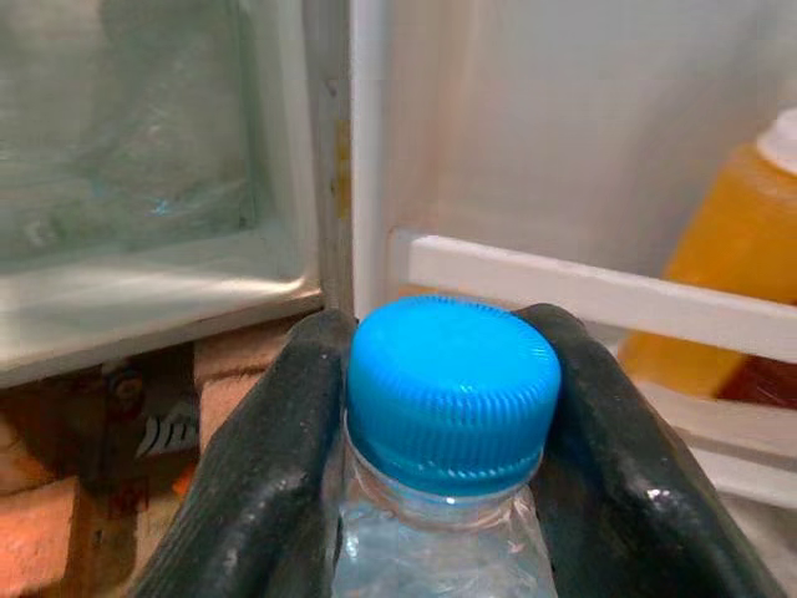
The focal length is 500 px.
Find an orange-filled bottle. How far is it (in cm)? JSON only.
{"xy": [737, 248], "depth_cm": 20.2}
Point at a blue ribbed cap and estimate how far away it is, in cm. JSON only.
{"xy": [455, 379], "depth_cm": 6.4}
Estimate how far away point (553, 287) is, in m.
0.208
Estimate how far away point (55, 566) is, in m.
0.419
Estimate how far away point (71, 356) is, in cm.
38.4
